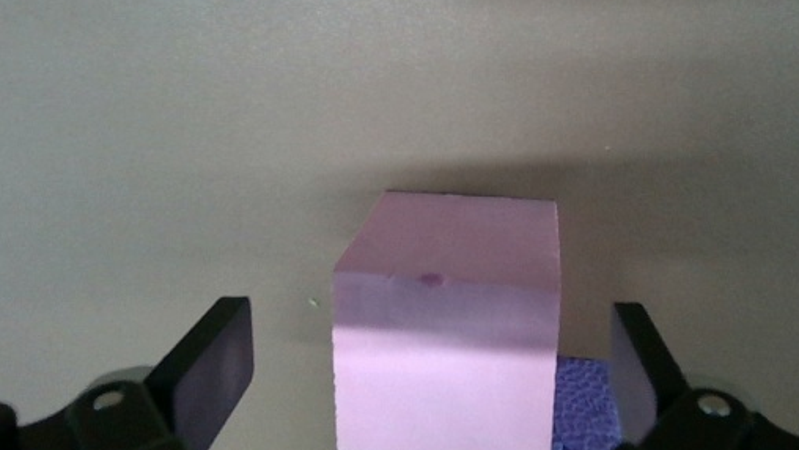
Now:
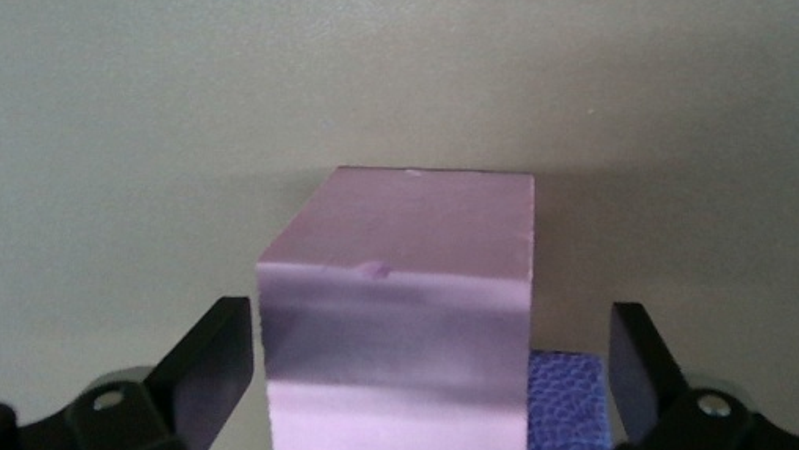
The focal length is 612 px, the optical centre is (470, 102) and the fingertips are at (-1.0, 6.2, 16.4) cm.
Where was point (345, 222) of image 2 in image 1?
[400, 239]
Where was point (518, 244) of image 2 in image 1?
[548, 261]
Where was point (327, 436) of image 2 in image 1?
[384, 421]
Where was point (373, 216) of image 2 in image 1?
[424, 234]
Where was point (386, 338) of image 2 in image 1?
[439, 337]
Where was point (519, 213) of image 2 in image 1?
[547, 234]
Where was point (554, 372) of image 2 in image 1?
[570, 374]
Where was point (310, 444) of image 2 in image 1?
[369, 427]
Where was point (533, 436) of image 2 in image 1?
[555, 427]
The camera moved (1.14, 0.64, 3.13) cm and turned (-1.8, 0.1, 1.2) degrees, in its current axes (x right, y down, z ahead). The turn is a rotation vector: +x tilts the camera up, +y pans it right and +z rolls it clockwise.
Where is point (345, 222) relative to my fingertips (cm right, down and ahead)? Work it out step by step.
In image 1: (400, 239)
Lens distortion: small
Corrected for the turn = (400, 239) rotated by (1.8, -0.1, -1.2) degrees = (402, 220)
Disparity in x = 402 − 345 = 57 px
Pixels from centre = 402 − 470 = -68 px
Depth = (focal length × move right − pixels from centre × move ahead) / disparity = (612 × 1.14 − (-68) × 3.13) / 57 = (697.68 − (-212.84)) / 57 = 910.52 / 57 = 16.0 cm
Right of the camera = (x − centre x) × depth / focal length = (345 − 470) × 16.0 / 612 = -3.3 cm
Down from the camera = (y − centre y) × depth / focal length = (222 − 102) × 16.0 / 612 = 3.1 cm
Offset = (right, down, depth) − fingertips = (-3.3, 3.1, 16.0) − (-1.0, 6.2, 16.4) = (-2.3, -3.1, -0.4) cm
Would the fingertips close on that exact spot? no
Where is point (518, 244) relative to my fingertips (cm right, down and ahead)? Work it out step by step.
In image 1: (548, 261)
Lens distortion: small
Corrected for the turn = (548, 261) rotated by (1.8, -0.1, -1.2) degrees = (549, 239)
Disparity in x = 549 − 518 = 31 px
Pixels from centre = 549 − 470 = 79 px
Depth = (focal length × move right − pixels from centre × move ahead) / disparity = (612 × 1.14 − 79 × 3.13) / 31 = (697.68 − 247.27) / 31 = 450.41 / 31 = 14.5 cm
Right of the camera = (x − centre x) × depth / focal length = (518 − 470) × 14.5 / 612 = 1.1 cm
Down from the camera = (y − centre y) × depth / focal length = (244 − 102) × 14.5 / 612 = 3.4 cm
Offset = (right, down, depth) − fingertips = (1.1, 3.4, 14.5) − (-1.0, 6.2, 16.4) = (2.1, -2.8, -1.9) cm
Would the fingertips close on that exact spot? no
